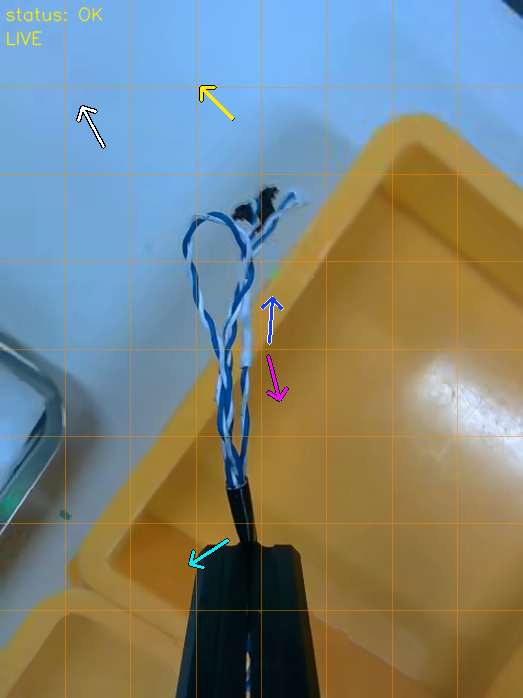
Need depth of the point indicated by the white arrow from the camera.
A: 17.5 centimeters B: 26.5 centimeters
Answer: B
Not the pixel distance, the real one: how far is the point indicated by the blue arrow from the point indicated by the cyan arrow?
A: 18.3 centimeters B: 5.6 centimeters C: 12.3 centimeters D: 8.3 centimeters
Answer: A
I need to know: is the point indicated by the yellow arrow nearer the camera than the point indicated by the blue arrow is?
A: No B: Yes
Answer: A
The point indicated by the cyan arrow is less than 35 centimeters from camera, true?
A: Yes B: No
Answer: A
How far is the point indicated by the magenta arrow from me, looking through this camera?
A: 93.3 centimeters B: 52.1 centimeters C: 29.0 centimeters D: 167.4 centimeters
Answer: C
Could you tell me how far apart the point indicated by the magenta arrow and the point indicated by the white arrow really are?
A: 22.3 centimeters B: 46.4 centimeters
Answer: A
